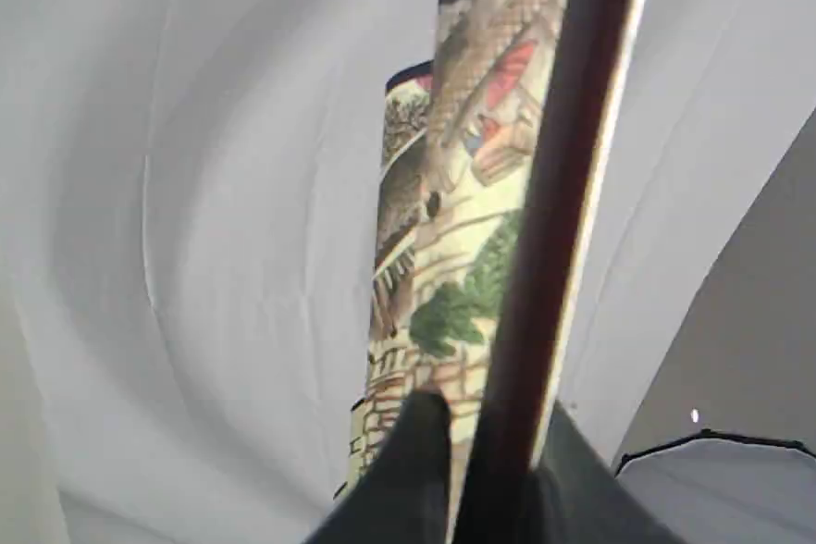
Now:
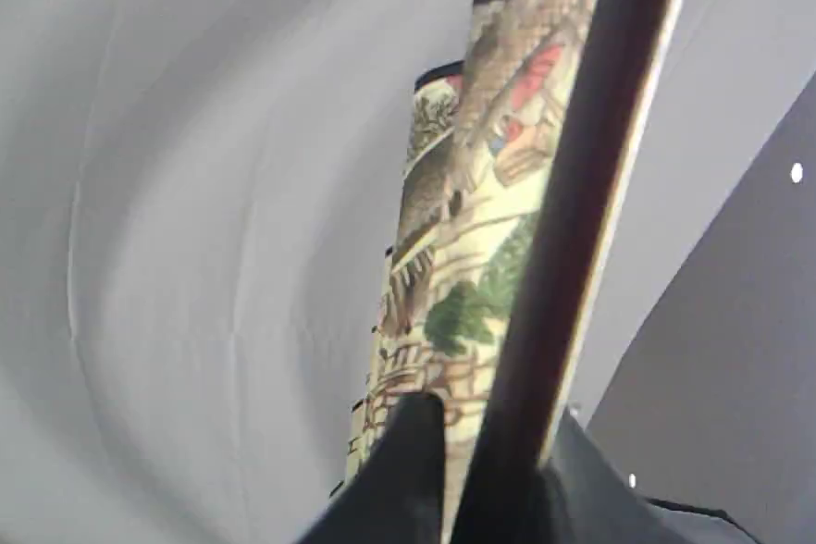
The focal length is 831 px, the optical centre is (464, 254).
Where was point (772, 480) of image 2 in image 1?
out of view
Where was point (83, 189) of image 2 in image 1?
[152, 161]
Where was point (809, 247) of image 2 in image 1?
out of view
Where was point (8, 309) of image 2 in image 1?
[88, 285]
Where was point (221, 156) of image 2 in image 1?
[285, 119]
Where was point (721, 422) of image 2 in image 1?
[787, 354]
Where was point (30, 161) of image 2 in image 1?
[98, 137]
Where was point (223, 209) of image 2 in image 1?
[289, 173]
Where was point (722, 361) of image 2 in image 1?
[786, 293]
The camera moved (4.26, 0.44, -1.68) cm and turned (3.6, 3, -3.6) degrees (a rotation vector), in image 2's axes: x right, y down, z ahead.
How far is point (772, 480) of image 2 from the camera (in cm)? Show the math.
Match in image 1: out of view, so can't triangulate
Depth ≈ 351.4 cm
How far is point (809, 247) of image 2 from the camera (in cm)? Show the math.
Match in image 1: out of view, so can't triangulate
Depth ≈ 300.8 cm
